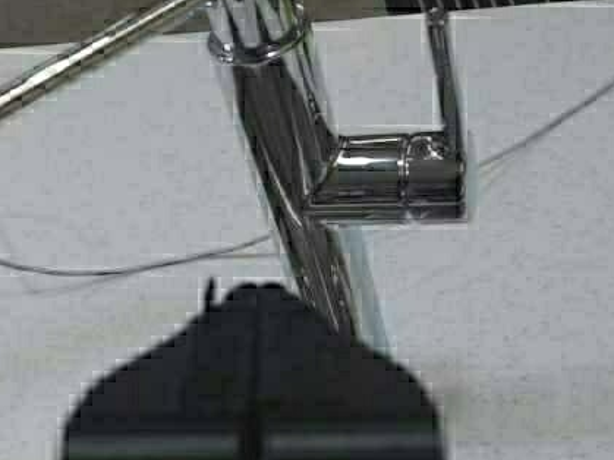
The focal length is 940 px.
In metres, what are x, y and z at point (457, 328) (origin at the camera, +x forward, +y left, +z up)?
(0.579, -0.093, -0.061)

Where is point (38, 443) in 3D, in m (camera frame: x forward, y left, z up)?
(0.586, 0.169, -0.135)

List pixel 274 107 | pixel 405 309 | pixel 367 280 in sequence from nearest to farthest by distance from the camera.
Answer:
pixel 274 107 → pixel 367 280 → pixel 405 309

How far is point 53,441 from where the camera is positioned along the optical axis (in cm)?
58.4

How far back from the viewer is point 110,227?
73.0 cm

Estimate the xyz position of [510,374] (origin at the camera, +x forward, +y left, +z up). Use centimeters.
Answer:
(54.6, -11.9, -8.4)

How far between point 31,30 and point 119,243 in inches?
77.16

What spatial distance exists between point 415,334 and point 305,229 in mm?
193

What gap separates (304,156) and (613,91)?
1.321 feet

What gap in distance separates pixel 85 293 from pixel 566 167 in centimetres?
35.6

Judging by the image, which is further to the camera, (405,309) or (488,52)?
(488,52)

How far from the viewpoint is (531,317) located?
574mm

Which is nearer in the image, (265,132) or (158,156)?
(265,132)

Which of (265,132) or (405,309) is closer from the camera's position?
(265,132)

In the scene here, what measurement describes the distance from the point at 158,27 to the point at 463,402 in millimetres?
297

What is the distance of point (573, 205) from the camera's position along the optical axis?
634mm

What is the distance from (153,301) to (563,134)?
12.64 inches

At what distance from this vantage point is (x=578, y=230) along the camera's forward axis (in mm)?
617

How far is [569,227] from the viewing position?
62.1 centimetres

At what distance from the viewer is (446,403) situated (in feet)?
1.779

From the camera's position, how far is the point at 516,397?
1.750 ft

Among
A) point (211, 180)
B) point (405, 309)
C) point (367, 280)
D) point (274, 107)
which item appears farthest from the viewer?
point (211, 180)

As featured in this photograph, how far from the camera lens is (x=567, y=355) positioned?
547 millimetres
